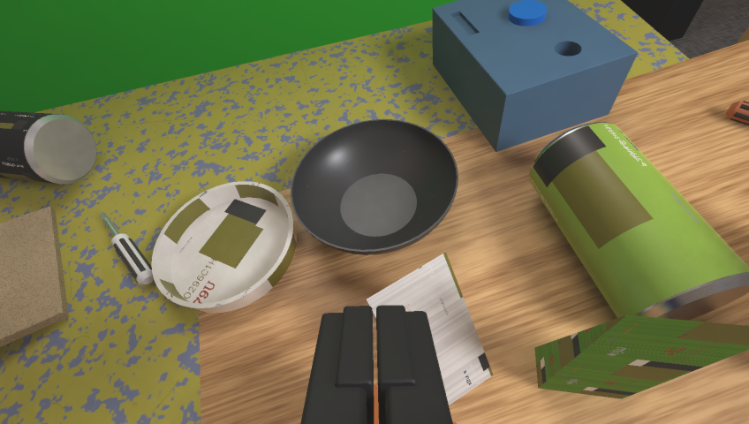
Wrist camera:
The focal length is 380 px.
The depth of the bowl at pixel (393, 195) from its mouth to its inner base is 0.034 m.
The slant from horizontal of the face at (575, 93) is 90 degrees.
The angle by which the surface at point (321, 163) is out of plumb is 37 degrees.
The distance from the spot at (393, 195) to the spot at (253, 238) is 0.120 m.
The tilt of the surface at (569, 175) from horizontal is 49 degrees.
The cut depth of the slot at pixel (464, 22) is 0.004 m.
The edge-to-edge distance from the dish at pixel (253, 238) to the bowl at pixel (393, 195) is 0.012 m.
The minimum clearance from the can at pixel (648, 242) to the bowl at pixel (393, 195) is 0.051 m.
